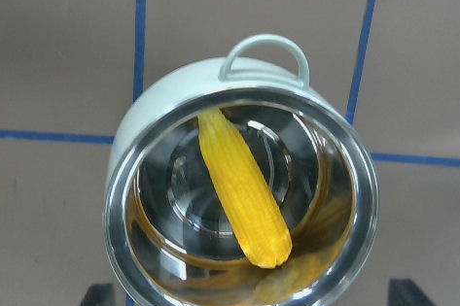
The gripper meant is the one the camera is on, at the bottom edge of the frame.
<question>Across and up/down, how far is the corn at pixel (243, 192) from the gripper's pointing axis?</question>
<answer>Right by 16 mm, then down by 28 mm.</answer>
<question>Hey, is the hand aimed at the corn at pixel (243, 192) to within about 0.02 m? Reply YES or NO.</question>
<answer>NO</answer>
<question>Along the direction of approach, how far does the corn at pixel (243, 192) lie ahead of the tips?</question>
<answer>Roughly 260 mm.</answer>
